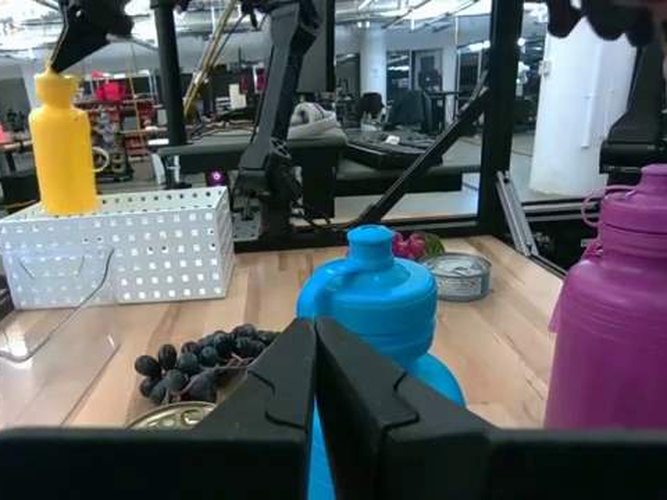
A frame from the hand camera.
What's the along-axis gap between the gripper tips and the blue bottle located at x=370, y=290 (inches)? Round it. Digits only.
3

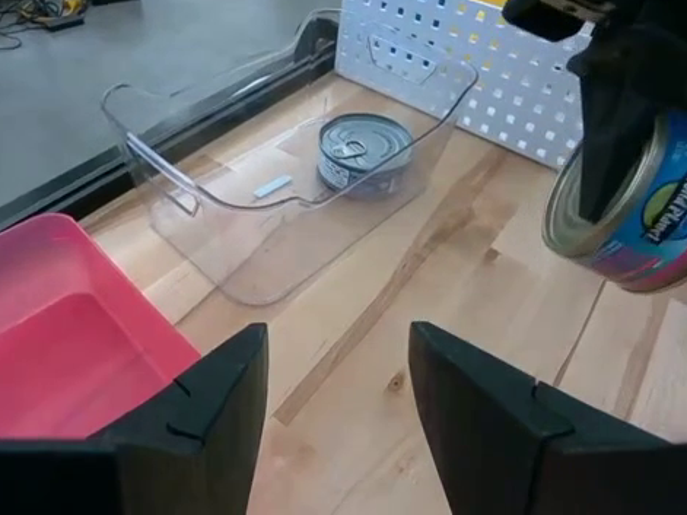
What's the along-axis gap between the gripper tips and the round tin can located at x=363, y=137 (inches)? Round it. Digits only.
13

